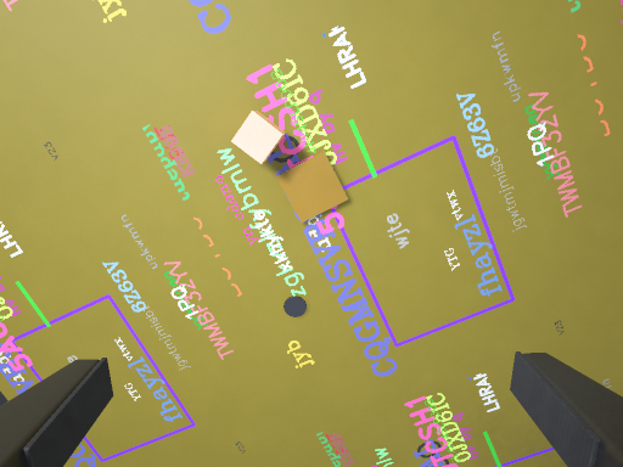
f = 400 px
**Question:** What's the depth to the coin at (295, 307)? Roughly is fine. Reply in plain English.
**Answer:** That's 15 inches.

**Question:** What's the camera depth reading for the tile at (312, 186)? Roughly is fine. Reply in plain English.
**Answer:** Looks like 14 inches.

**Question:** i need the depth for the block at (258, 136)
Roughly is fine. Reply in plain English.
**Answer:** Looks like 12 inches.

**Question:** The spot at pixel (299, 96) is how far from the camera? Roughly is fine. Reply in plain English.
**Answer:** Roughly 13 inches.

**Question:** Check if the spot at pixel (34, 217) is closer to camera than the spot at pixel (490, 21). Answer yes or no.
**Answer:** No.

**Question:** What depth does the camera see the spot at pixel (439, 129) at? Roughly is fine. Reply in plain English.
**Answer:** 13 inches.

